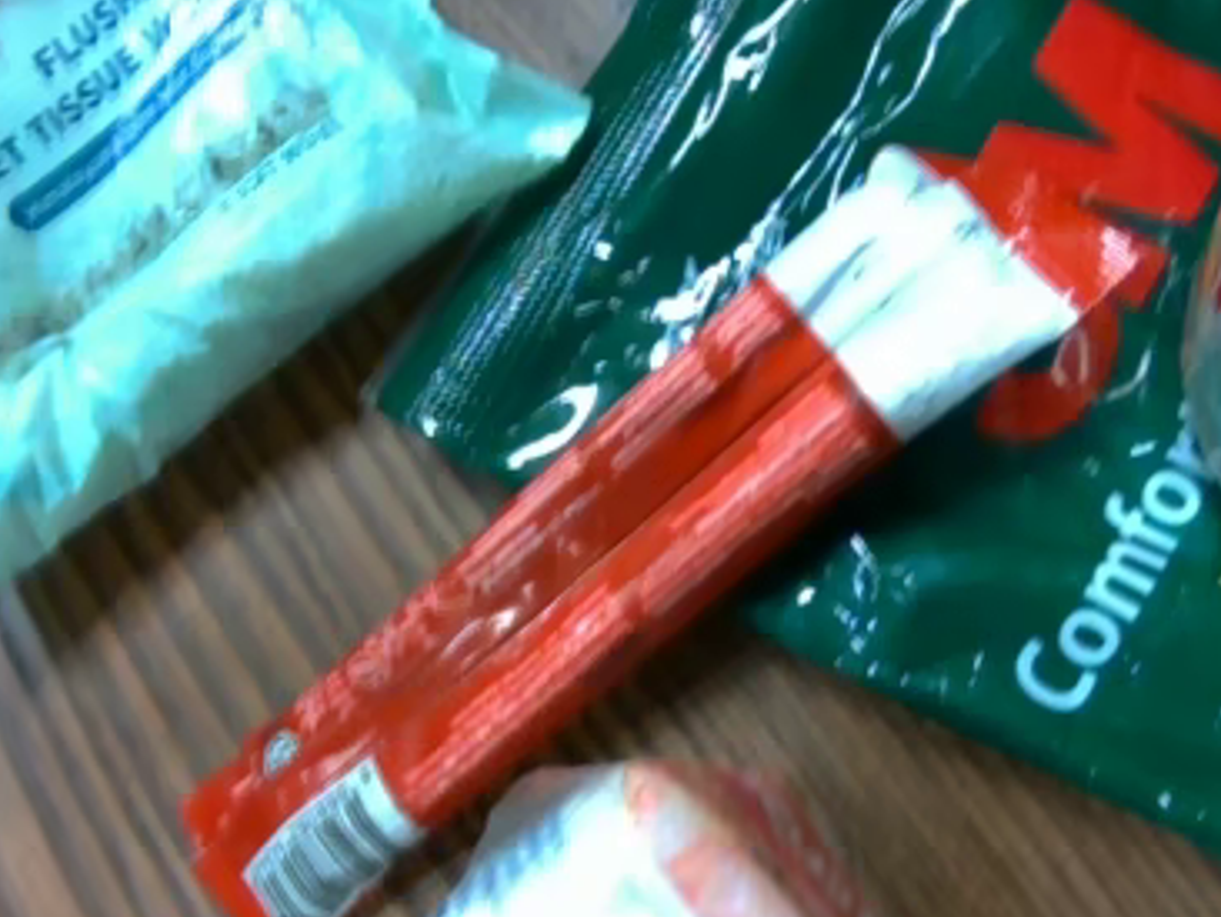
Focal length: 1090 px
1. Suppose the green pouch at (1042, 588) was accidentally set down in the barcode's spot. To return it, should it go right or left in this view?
Right
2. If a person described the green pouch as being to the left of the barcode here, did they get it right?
No
